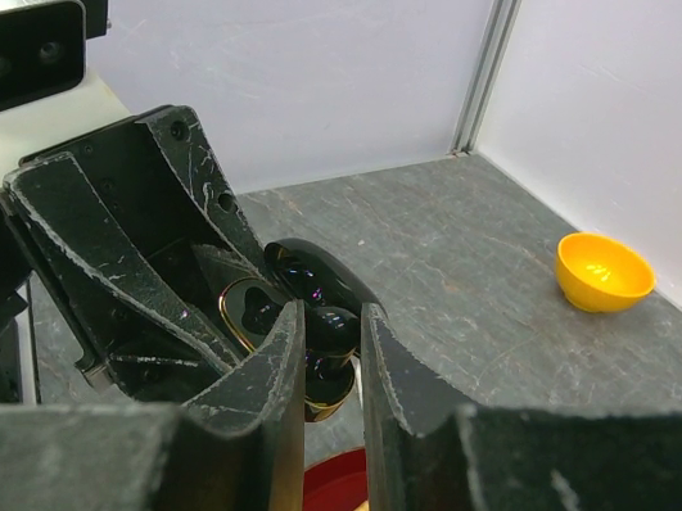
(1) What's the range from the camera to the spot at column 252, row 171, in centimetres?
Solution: roughly 77.5 cm
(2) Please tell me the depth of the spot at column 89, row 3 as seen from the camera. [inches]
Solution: roughly 6.8 in
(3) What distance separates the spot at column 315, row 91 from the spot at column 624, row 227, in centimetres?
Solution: roughly 49.0 cm
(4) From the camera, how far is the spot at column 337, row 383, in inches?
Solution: roughly 6.2 in
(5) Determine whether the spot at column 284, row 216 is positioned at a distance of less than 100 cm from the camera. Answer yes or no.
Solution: yes
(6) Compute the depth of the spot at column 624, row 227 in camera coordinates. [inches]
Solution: roughly 28.0 in
